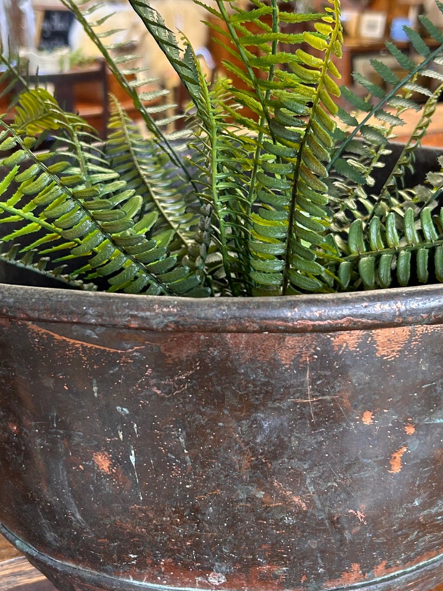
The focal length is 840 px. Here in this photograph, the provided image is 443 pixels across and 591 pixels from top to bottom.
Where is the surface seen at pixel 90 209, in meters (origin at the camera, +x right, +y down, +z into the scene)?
(-0.07, -0.04, 0.42)

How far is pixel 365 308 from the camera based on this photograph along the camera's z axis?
317mm

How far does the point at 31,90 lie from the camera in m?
0.48

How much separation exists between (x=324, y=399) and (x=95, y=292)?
11 cm

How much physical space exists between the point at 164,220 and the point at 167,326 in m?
0.27

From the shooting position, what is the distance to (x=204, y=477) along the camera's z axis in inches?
14.7

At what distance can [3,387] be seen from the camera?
0.39 metres

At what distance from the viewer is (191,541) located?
399 millimetres

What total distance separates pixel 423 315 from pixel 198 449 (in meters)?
0.12

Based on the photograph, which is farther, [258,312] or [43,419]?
[43,419]

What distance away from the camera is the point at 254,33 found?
0.37m

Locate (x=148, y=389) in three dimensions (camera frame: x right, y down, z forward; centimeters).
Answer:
(-3, 4, 36)

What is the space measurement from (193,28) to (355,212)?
13.2 ft

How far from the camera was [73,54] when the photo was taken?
10.8ft

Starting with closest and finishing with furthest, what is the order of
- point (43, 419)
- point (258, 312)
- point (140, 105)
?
1. point (258, 312)
2. point (43, 419)
3. point (140, 105)

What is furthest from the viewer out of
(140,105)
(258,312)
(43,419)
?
(140,105)

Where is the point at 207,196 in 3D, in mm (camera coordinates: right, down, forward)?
(-8, -52, 441)

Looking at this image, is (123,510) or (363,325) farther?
(123,510)

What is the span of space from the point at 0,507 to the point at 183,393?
161 mm

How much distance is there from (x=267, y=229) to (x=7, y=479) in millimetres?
183

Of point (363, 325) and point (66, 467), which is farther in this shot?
point (66, 467)

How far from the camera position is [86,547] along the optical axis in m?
0.43

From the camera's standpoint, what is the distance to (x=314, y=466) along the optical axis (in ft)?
1.21
